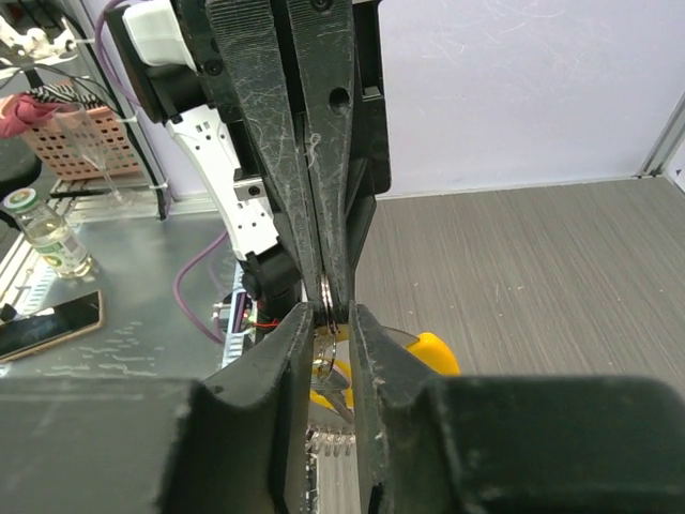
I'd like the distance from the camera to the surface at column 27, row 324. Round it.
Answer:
68 cm.
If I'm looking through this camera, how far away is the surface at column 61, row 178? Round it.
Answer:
95 cm.
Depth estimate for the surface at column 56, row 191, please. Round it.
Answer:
93 cm.
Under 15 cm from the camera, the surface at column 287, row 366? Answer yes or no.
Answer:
Yes.
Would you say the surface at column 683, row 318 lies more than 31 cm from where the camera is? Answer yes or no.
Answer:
Yes.
